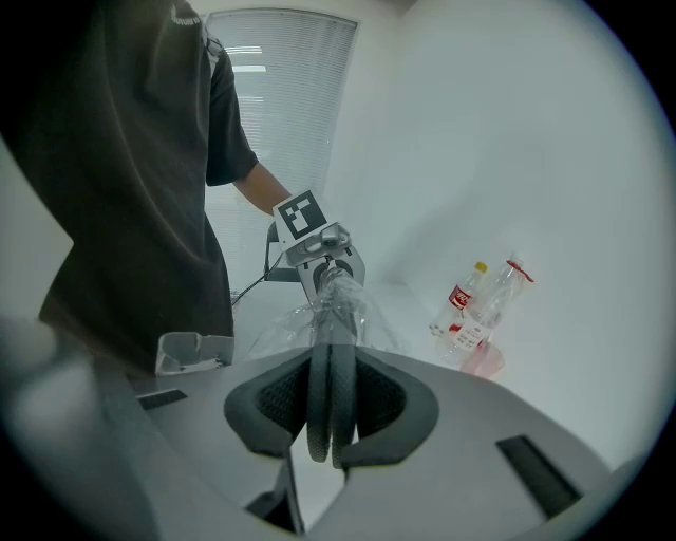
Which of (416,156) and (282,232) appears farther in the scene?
(416,156)

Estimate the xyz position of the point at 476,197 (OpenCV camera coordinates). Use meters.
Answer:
(0.372, -0.188, 0.320)

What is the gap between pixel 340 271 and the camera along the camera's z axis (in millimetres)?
235

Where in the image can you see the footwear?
(330, 365)

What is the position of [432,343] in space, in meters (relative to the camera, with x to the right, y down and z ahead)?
(0.275, 0.217, 0.391)

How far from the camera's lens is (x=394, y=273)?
68.4 cm

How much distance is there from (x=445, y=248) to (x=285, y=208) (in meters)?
0.466

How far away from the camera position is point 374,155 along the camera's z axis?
77.6 cm

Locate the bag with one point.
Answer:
(364, 318)

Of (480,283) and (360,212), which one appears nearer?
(480,283)

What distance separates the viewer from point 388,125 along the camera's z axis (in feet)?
2.053

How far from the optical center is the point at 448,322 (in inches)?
14.64

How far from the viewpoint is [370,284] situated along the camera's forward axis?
23.70 inches

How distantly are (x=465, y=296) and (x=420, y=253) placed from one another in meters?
0.236

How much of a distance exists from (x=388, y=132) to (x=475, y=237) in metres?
0.673

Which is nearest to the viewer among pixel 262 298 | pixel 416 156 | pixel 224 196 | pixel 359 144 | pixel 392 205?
pixel 262 298

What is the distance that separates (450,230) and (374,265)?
18.11 inches

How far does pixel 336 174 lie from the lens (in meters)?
1.011

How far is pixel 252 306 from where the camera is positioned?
0.392 m
